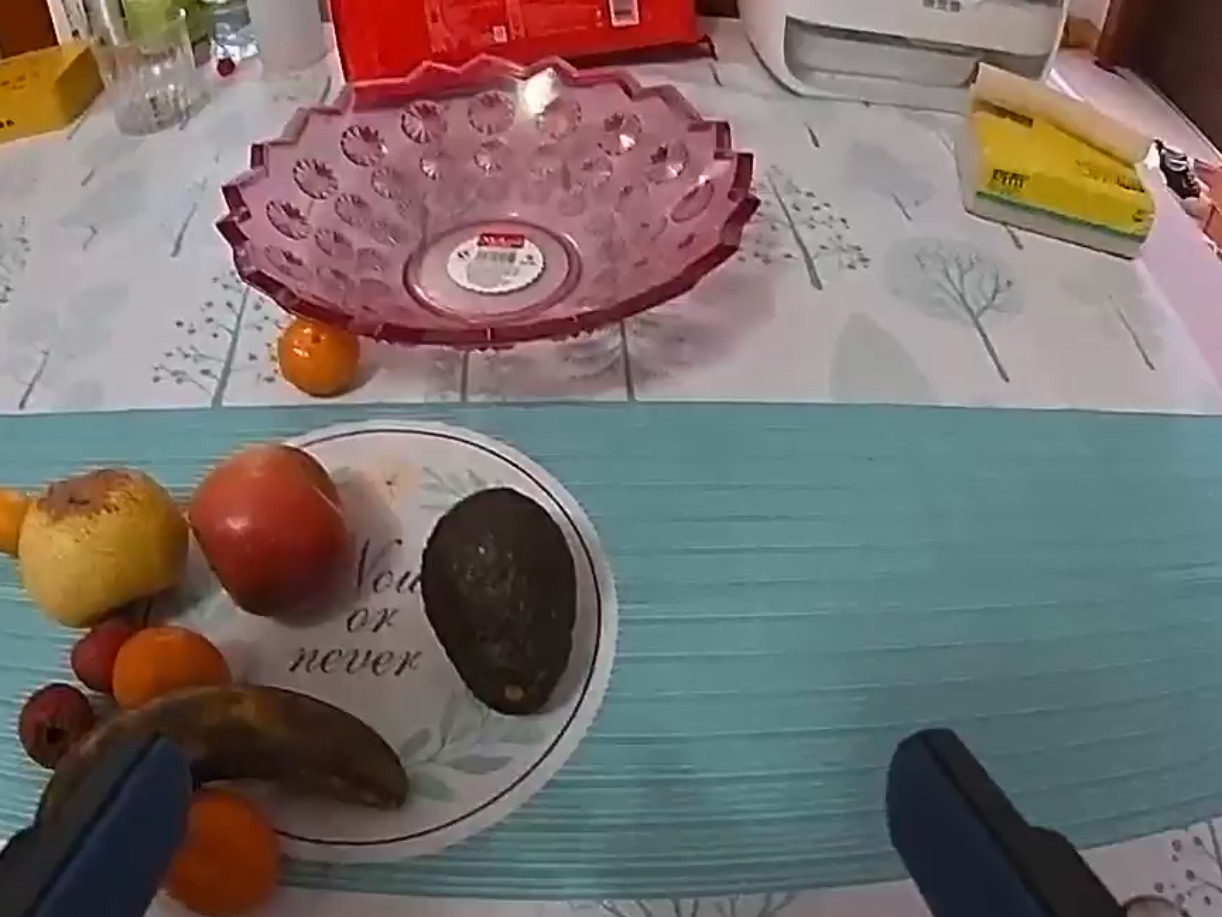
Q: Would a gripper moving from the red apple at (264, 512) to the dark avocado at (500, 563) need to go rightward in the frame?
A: Yes
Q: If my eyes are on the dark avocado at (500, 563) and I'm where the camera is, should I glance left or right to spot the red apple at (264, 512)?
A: Left
